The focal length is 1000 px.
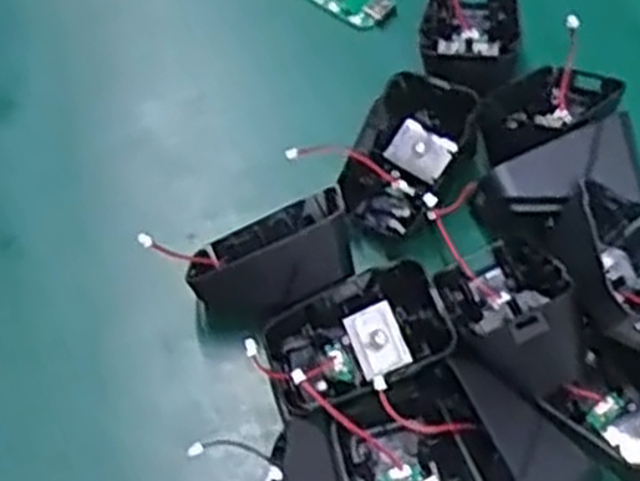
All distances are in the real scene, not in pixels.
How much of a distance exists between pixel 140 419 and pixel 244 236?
8.9cm

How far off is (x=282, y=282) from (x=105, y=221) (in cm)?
9.7

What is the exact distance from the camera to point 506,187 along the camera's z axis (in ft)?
1.342

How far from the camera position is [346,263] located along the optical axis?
0.390m

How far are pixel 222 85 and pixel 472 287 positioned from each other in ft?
0.544

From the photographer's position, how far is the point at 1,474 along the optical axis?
1.267ft

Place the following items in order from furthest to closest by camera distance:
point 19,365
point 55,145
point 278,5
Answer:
point 278,5, point 55,145, point 19,365

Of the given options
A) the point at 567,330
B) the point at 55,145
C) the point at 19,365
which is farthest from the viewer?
the point at 55,145

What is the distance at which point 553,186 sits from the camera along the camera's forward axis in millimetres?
412

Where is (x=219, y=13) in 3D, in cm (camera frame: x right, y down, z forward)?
(-5.3, -12.0, 52.3)

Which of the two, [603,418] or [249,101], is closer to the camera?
[603,418]

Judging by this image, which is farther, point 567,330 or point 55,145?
point 55,145

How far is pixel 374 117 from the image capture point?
446mm

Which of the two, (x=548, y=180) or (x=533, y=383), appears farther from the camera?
(x=548, y=180)

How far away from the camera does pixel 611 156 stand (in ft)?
1.351

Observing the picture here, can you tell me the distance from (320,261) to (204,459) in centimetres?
9.0

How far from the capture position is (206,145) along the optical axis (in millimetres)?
464

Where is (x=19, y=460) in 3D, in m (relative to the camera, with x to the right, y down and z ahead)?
(-0.119, 0.087, 0.390)

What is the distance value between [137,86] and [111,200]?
79 mm

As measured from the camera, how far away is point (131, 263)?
0.425 metres

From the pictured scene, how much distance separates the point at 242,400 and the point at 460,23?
0.703ft

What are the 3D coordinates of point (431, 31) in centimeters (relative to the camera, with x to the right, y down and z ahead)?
(5.2, -9.9, 47.3)

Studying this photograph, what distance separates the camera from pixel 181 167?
455mm
